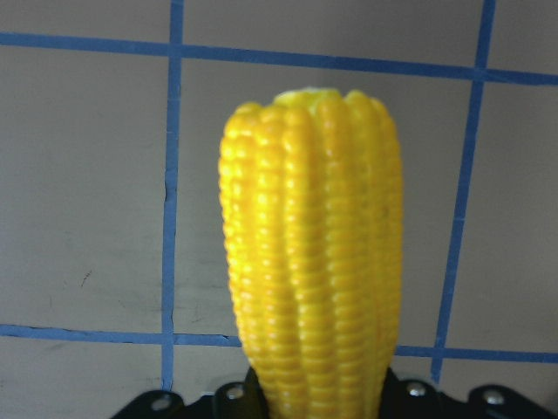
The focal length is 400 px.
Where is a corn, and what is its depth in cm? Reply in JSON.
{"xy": [310, 183], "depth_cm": 9.2}
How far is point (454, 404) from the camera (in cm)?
10.9
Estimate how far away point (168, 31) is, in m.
0.309
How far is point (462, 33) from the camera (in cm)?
31.3
